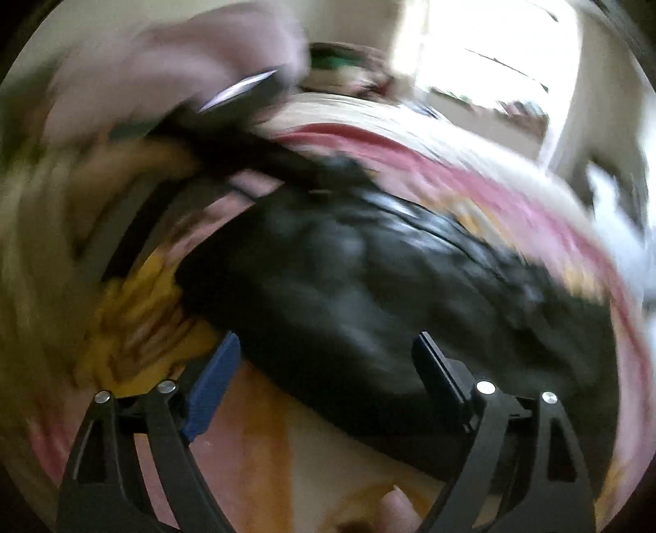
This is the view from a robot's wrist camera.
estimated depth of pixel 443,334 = 169mm
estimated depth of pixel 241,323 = 173mm
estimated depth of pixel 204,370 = 80mm
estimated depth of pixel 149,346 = 160mm
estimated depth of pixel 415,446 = 118mm
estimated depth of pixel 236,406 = 144mm
